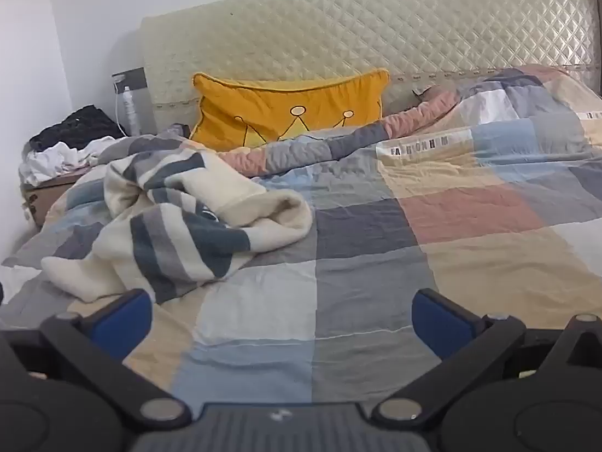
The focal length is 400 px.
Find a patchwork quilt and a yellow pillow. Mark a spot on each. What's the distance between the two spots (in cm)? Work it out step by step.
Patchwork quilt: at (511, 193), depth ≈ 72.4 cm
Yellow pillow: at (250, 114), depth ≈ 129.2 cm
Offset across the image ≈ 62.6 cm
Depth offset = 129.2 - 72.4 = 56.8 cm
Total distance = √(offset across the image² + depth offset²) = √(62.6² + 56.8²) = 84.5 cm
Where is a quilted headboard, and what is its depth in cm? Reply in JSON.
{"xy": [426, 28], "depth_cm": 129.1}
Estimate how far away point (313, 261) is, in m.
0.634
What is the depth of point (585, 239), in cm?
52.7
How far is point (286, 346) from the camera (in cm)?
46.6
